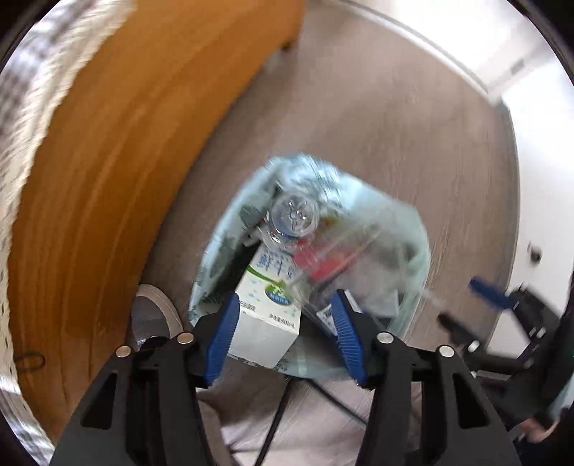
the spot at pixel <246, 120> distance from lens = 46.0 centimeters
3D dist the spot at pixel <116, 236> to the spot at pixel <468, 235> = 79.5 centimeters
farther from viewpoint the spot at pixel <116, 236> vs the spot at pixel <447, 324> = the spot at pixel <116, 236>
depth at the spot at pixel <318, 213> = 27.9 centimeters
